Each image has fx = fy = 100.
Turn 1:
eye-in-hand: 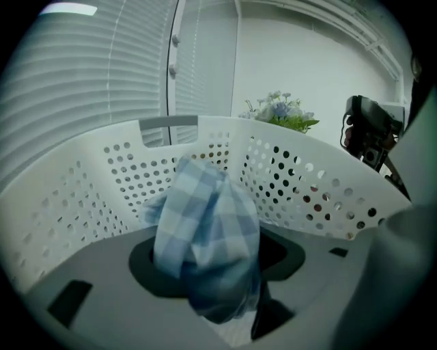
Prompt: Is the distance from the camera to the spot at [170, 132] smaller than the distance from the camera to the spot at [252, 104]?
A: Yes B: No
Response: A

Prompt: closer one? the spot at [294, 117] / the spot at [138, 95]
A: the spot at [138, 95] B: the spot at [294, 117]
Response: A

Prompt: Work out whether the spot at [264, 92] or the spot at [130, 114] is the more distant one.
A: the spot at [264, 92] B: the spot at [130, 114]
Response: A

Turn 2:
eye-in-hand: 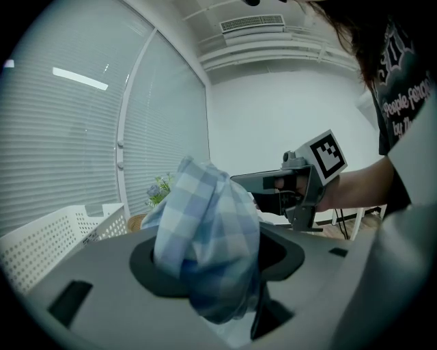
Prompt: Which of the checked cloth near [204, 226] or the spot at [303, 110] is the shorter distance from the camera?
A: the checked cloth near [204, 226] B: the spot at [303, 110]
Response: A

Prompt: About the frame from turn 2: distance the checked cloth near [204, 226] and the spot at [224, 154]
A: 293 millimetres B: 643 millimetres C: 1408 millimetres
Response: C

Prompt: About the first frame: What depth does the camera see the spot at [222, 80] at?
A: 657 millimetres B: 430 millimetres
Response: A

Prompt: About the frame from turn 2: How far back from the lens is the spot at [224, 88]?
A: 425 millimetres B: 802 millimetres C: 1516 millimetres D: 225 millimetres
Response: C

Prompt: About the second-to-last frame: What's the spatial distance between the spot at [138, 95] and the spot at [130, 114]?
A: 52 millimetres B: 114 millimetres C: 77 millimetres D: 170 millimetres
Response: A

